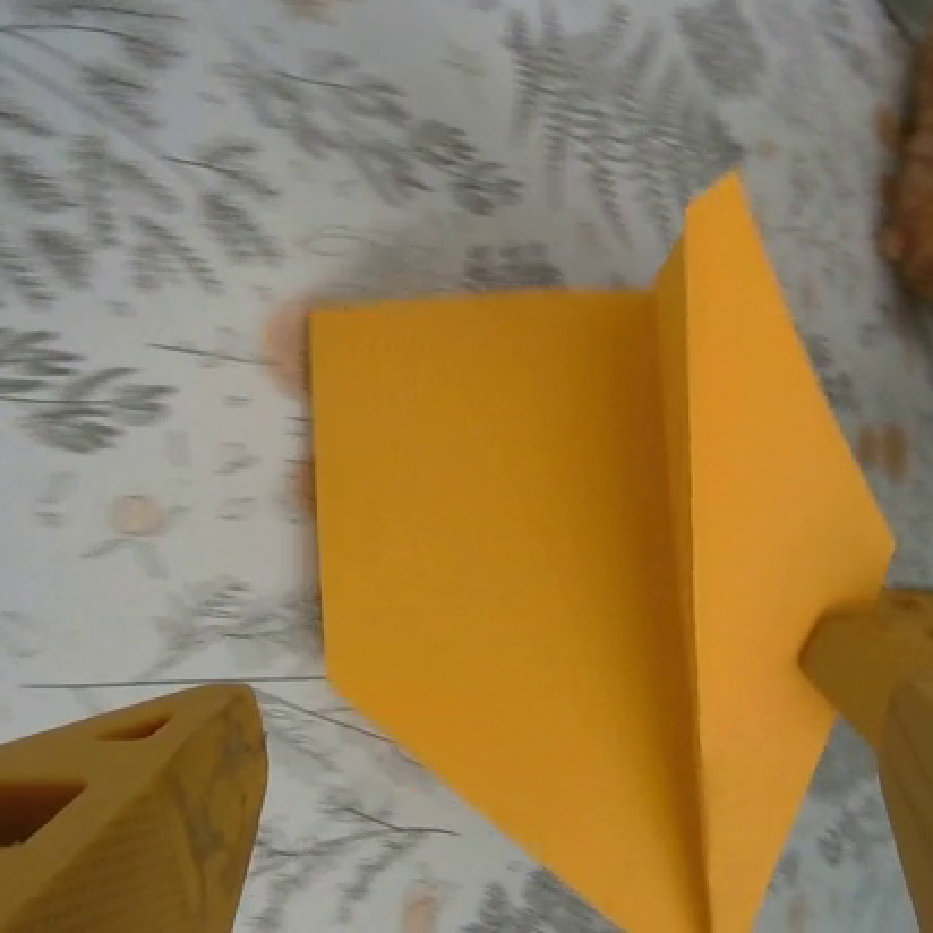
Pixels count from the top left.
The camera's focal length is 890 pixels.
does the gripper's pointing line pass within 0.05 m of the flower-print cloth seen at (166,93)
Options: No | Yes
No
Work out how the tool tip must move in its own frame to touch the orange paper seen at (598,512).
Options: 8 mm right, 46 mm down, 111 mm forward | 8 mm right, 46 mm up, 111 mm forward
8 mm right, 46 mm down, 111 mm forward
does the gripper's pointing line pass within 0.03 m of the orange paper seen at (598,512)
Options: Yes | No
No
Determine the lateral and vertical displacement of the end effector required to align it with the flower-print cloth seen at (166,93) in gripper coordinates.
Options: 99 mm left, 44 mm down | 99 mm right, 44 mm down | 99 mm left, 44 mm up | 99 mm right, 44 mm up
99 mm left, 44 mm up
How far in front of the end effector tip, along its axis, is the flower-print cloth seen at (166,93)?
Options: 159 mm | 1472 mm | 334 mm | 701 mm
159 mm
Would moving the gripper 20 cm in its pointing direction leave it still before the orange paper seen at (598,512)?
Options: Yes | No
No
